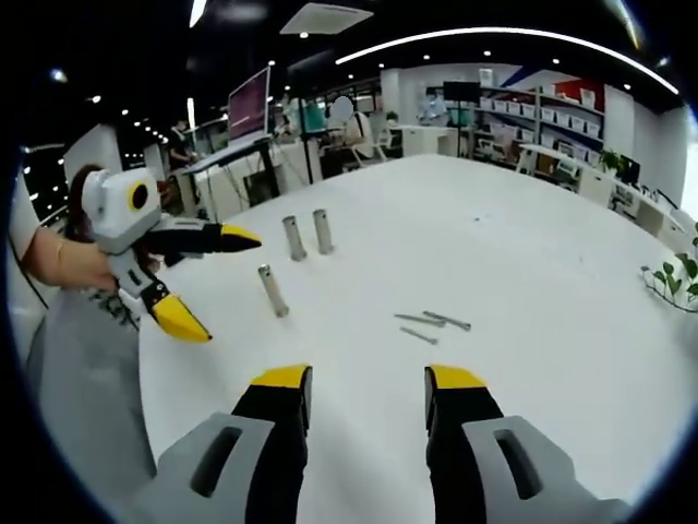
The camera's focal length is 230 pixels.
What is the depth separation between the cotter pins at (x=432, y=322) and the spot at (x=434, y=207), the farther of the two, in inches? Leave out the unit.
8.9
What is the depth separation between the spot at (x=395, y=448) and the spot at (x=401, y=349), the farther of the two, in inches? Leave out the unit.
2.8
What is the depth separation between the spot at (x=423, y=419) and the spot at (x=508, y=126), the farther of the two, in inches? Leave out the unit.
129.6
What is the depth separation between the spot at (x=506, y=330) and the spot at (x=313, y=178), the farther of the two, in inches? Leave out the unit.
76.4
How far are the spot at (x=434, y=207) and the spot at (x=395, y=448) from each other, in inches? Leave out the unit.
16.7
